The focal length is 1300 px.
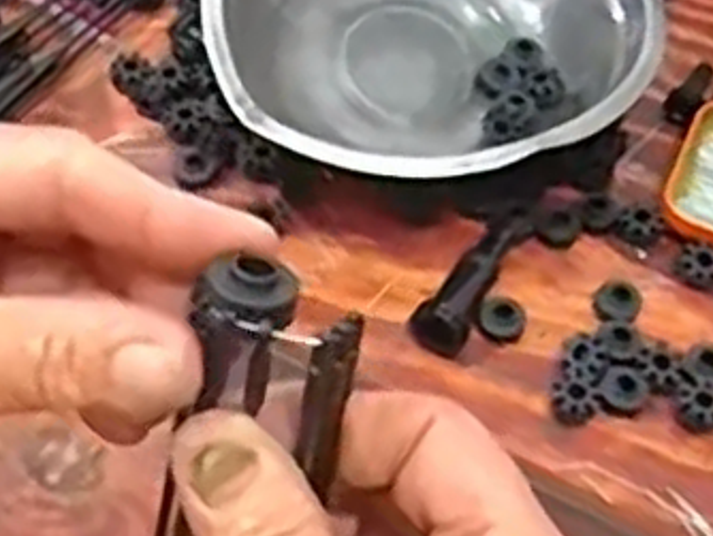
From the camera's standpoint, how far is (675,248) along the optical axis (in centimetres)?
57.3

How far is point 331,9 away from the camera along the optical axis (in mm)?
630

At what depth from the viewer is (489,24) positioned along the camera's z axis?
653 millimetres

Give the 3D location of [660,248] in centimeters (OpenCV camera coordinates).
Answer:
(13.3, -0.9, 57.4)

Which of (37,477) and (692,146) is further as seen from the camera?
(692,146)

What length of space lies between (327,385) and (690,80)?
435 mm

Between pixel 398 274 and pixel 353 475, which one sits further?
pixel 398 274

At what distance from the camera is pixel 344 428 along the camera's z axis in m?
0.27

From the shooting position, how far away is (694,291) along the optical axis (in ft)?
1.85

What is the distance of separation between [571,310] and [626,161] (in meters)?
0.09

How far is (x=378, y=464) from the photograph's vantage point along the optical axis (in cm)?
26.9

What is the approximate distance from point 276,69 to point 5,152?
1.121ft

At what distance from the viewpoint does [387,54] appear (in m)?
0.63

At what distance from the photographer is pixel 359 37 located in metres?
0.63

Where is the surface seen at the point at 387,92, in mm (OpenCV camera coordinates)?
(15, -84, 618)

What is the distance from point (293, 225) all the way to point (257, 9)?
0.10m

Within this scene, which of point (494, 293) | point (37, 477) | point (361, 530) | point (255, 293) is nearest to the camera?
point (255, 293)

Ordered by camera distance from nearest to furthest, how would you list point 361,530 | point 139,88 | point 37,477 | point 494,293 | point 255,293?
point 255,293
point 361,530
point 37,477
point 494,293
point 139,88

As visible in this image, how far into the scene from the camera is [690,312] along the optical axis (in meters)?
0.56

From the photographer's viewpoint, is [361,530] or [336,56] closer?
[361,530]

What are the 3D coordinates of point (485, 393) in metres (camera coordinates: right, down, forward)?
(0.052, 0.051, 0.533)

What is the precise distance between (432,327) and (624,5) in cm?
18.8
